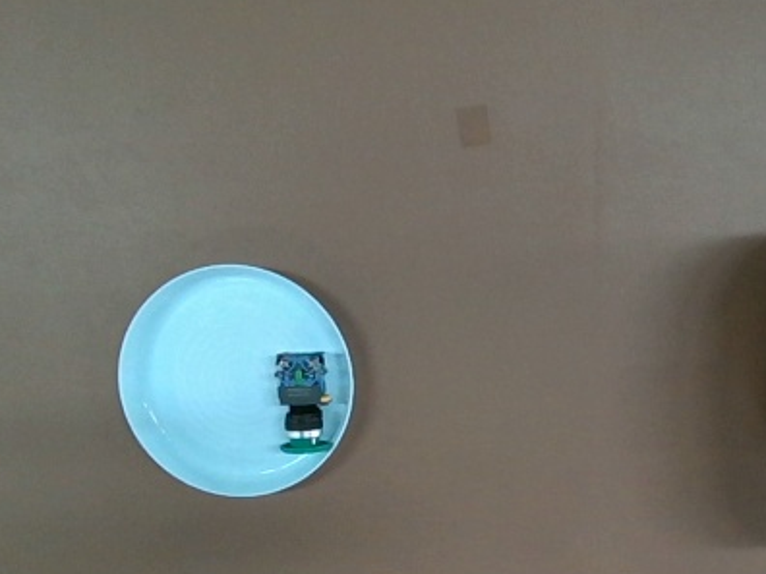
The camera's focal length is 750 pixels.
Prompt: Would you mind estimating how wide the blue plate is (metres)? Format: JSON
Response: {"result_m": 0.186}

